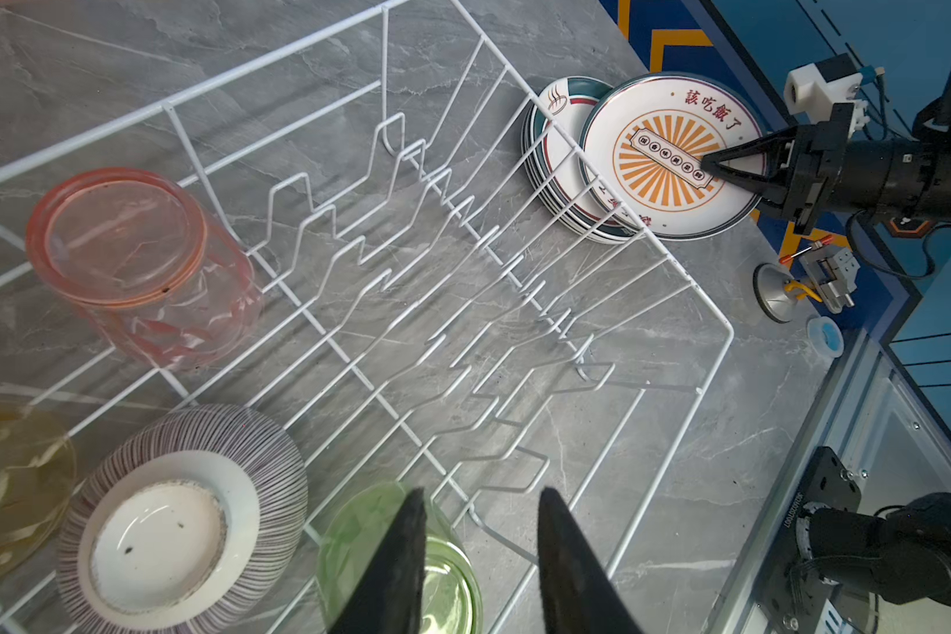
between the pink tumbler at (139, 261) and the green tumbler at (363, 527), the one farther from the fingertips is the pink tumbler.
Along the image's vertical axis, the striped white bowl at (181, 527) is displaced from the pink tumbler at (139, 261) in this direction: down.
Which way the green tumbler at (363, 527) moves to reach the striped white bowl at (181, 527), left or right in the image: left.
